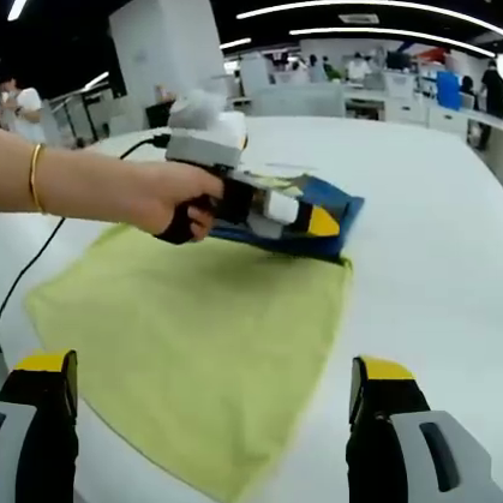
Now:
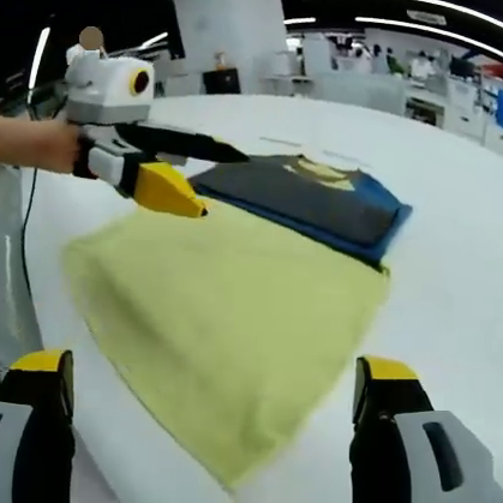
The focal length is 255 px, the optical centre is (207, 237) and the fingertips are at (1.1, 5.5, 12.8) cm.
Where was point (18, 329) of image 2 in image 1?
out of view
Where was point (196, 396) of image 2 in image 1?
[176, 421]
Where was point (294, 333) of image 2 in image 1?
[264, 343]
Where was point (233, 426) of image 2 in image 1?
[221, 445]
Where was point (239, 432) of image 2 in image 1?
[229, 450]
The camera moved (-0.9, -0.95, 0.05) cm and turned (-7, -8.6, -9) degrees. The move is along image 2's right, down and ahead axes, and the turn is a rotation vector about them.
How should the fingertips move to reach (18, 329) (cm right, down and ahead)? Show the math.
Match in image 1: out of view, so can't triangulate
Depth by eye ≈ 23.0 cm
Right of the camera ≈ -22.8 cm
Down from the camera ≈ 11.1 cm
From the fingertips = (right, down, depth) − fingertips = (-22.8, 11.1, 23.0) − (1.1, 5.5, 12.8) = (-23.9, 5.6, 10.2) cm
Would the fingertips close on that exact spot? no
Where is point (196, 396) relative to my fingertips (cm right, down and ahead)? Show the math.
Match in image 1: (176, 421)
Lens distortion: too large to triangulate
Depth by eye ≈ 16.7 cm
Right of the camera ≈ -0.9 cm
Down from the camera ≈ 12.1 cm
From the fingertips = (right, down, depth) − fingertips = (-0.9, 12.1, 16.7) − (1.1, 5.5, 12.8) = (-2.0, 6.6, 3.9) cm
Would the fingertips close on that exact spot? no
